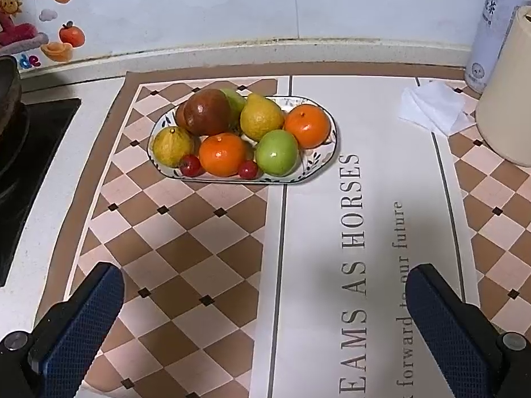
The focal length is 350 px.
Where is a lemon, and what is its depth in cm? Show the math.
Pixel: (172, 143)
Edge pixels: (156, 159), (187, 131)
Size in the image = sqrt((187 - 156)**2 + (159 - 131)**2) = 42 px
Actual size ~ 5.8 cm
Distance from the camera = focal length * actual size / size in the image = 350 * 5.8 / 42 = 48.3 cm
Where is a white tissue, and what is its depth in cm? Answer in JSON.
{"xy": [431, 105], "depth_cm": 51.3}
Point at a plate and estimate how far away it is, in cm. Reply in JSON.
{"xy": [311, 161], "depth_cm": 48.4}
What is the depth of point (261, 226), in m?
0.449
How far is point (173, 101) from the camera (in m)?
0.610
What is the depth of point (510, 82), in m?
0.392
